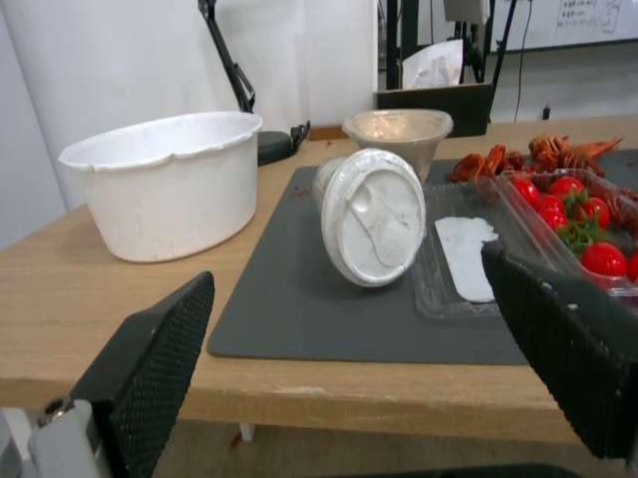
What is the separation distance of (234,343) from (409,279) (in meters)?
0.152

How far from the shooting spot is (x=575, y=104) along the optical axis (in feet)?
8.230

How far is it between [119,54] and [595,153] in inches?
38.96

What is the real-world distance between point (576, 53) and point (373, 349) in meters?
3.056

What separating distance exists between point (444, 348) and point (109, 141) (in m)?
0.450

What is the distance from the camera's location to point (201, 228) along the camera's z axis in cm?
35.5

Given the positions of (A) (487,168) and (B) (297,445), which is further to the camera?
(B) (297,445)

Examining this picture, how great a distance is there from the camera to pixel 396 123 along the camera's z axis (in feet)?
1.755

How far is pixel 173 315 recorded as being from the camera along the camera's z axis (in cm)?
8.8

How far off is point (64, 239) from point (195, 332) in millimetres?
448

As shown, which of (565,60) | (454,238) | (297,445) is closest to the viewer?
(454,238)

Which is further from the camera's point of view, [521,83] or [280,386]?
[521,83]

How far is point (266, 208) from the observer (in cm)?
45.7

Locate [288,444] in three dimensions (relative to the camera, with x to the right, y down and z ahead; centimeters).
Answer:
(-9.5, 49.4, 104.5)

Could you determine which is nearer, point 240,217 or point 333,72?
point 240,217

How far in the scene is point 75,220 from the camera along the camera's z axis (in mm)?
484

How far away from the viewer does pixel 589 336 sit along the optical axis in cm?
7.1

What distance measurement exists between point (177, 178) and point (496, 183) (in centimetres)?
34.4

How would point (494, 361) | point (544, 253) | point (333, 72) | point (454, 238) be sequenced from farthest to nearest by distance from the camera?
point (333, 72), point (454, 238), point (544, 253), point (494, 361)

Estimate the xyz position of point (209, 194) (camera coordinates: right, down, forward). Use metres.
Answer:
(-0.115, -0.038, 0.346)

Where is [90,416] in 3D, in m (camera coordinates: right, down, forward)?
(-0.044, 0.026, 0.063)

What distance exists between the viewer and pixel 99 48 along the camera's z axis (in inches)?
31.33

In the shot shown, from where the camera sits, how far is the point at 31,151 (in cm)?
83.4
